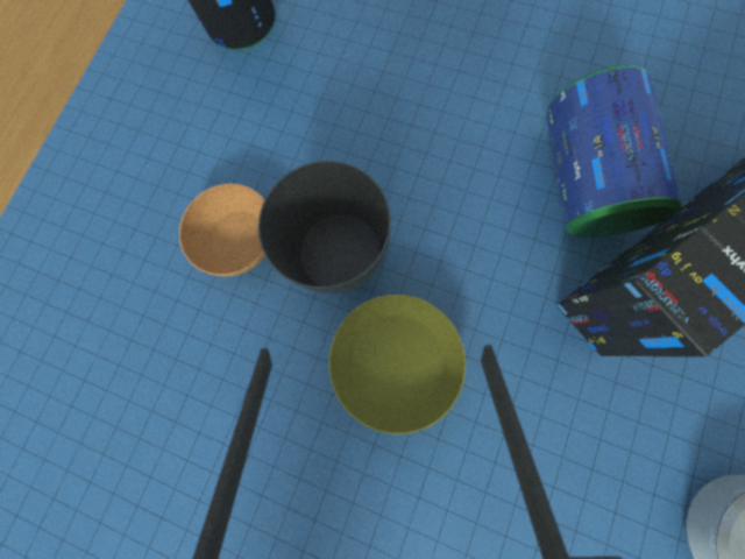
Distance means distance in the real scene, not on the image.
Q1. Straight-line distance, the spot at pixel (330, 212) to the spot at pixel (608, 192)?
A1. About 214 millimetres

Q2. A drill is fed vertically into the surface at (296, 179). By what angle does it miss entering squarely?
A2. About 87 degrees

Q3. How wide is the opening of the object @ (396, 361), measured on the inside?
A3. About 101 millimetres

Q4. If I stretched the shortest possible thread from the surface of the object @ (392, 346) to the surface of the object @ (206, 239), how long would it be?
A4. About 87 millimetres

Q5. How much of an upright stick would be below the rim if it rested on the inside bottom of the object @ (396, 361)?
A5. About 23 millimetres

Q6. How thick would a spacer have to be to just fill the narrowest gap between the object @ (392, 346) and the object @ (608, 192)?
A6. About 119 millimetres

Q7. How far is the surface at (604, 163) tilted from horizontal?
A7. About 35 degrees

